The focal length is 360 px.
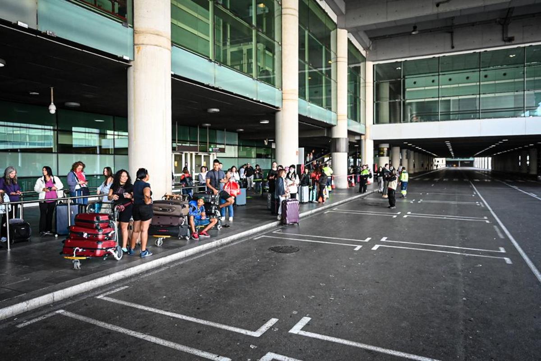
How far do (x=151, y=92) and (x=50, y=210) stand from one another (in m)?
4.23

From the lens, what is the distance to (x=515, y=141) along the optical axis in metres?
38.3

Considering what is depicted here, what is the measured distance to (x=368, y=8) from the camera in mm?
25984

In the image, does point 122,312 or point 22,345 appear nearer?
point 22,345

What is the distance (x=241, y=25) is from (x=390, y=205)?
10.8 m

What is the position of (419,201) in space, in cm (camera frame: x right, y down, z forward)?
(816, 115, 1964)

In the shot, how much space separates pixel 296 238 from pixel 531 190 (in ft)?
82.9

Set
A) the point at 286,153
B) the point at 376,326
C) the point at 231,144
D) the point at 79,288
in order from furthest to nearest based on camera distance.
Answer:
the point at 231,144, the point at 286,153, the point at 79,288, the point at 376,326

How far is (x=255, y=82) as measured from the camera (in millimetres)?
16672

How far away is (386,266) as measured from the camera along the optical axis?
725 cm

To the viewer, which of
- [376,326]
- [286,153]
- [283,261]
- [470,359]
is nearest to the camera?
[470,359]

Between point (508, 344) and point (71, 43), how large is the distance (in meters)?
10.4

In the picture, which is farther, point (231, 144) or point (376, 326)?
point (231, 144)

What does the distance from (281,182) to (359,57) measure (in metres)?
25.5

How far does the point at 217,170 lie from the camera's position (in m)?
11.9

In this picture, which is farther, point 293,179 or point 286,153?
point 286,153

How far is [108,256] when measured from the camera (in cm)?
745

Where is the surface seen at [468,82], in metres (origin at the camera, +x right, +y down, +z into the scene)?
(19.74, -9.79, 35.81)

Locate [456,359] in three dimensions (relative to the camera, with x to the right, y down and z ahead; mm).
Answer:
(1941, 1866, 3742)

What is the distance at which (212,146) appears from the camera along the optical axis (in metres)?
28.3

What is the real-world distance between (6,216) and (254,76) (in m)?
11.4

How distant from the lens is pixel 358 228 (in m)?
11.7

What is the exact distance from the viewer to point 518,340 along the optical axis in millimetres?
4129
